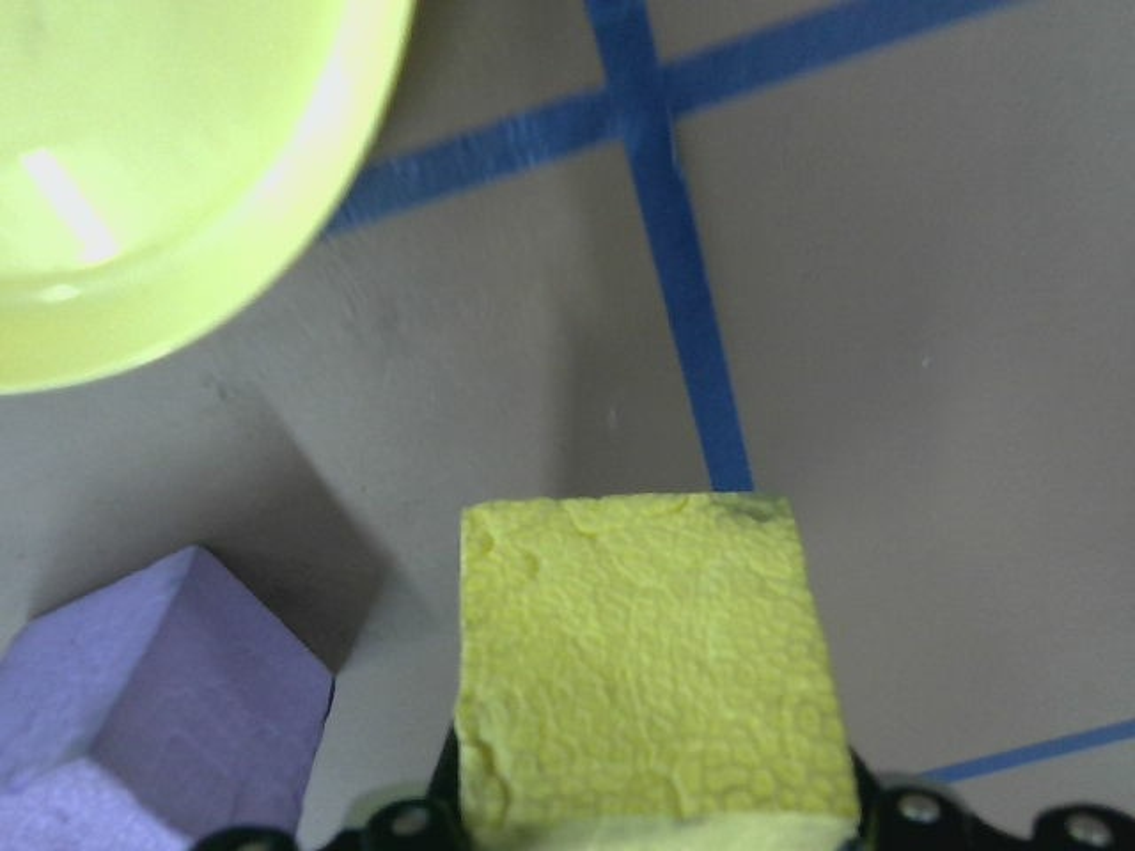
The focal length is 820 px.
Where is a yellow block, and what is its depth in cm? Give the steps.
Position in the image: (648, 704)
Opposite edges: (461, 672), (829, 672)
Span in the image = 829 - 461 = 368 px
True span: about 5.4 cm
Depth = focal length * true span / span in the image = 820 * 5.4 / 368 = 12.0 cm
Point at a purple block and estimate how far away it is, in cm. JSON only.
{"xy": [164, 708], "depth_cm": 17.0}
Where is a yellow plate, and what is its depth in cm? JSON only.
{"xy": [183, 140], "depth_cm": 14.6}
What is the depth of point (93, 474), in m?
0.192
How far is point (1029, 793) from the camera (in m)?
0.288
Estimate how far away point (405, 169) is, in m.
0.159
